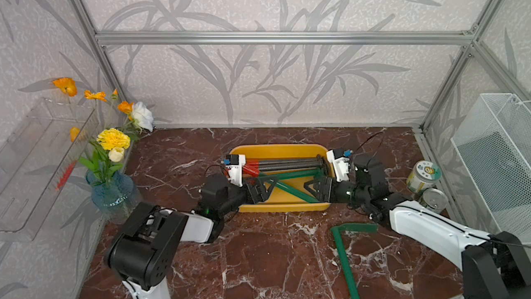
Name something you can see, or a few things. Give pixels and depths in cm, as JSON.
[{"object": "aluminium frame profile", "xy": [104, 39], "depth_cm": 95.0}, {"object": "blue glass flower vase", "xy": [111, 193], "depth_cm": 89.1}, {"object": "artificial flower bouquet", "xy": [114, 138], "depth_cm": 77.2}]
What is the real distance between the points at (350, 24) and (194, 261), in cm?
86.6
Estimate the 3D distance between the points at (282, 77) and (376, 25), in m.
0.35
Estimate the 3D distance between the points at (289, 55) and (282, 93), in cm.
16.2
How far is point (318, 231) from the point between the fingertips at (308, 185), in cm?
17.8
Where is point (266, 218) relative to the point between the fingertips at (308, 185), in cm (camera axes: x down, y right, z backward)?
11.8, -11.8, -11.1
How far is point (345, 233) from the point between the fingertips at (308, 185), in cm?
21.1
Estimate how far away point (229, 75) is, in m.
1.10
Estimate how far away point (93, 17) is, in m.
0.92
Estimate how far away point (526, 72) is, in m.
0.80
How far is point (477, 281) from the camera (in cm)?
44.9
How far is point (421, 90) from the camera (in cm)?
115.1
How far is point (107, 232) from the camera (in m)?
0.95
